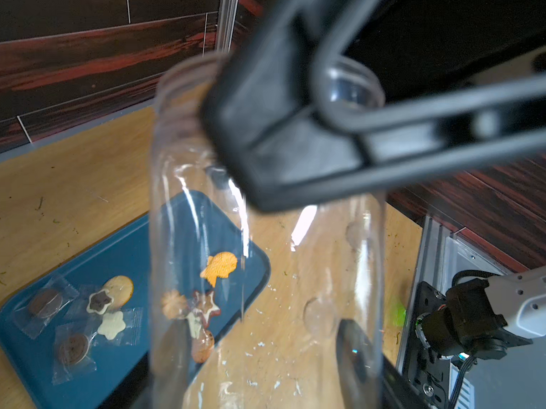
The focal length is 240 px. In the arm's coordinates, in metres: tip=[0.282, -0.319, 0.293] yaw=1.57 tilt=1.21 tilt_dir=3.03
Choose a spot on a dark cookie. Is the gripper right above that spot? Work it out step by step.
Dark cookie: at (45, 304)
Going straight down, the gripper lands at: (198, 396)
Offset right in the image ~ -0.203 m
Offset up in the image ~ 0.082 m
Image right, in the arm's axes = (cos(yaw), sin(yaw)) = (cos(1.57), sin(1.57)) = (0.001, 1.000)
Image up, in the arm's axes = (-sin(yaw), cos(yaw)) = (-1.000, 0.001)
Move = offset right * image right + offset up * image up = -0.203 * (0.001, 1.000) + 0.082 * (-1.000, 0.001) = (-0.082, -0.203) m
New position = tip + move = (0.282, -0.319) + (-0.082, -0.203) = (0.200, -0.522) m
Length of the move = sqrt((-0.082)**2 + (-0.203)**2) = 0.219 m
Lined up (within 0.02 m)? 0.219 >= 0.02, so no
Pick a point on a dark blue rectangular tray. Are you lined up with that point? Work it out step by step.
Dark blue rectangular tray: at (119, 256)
Going straight down, the gripper lands at: (198, 396)
Offset right in the image ~ -0.143 m
Offset up in the image ~ 0.154 m
Image right, in the arm's axes = (cos(yaw), sin(yaw)) = (cos(1.57), sin(1.57)) = (0.001, 1.000)
Image up, in the arm's axes = (-sin(yaw), cos(yaw)) = (-1.000, 0.001)
Move = offset right * image right + offset up * image up = -0.143 * (0.001, 1.000) + 0.154 * (-1.000, 0.001) = (-0.154, -0.143) m
New position = tip + move = (0.282, -0.319) + (-0.154, -0.143) = (0.128, -0.462) m
Length of the move = sqrt((-0.154)**2 + (-0.143)**2) = 0.210 m
Lined up (within 0.02 m)? 0.210 >= 0.02, so no
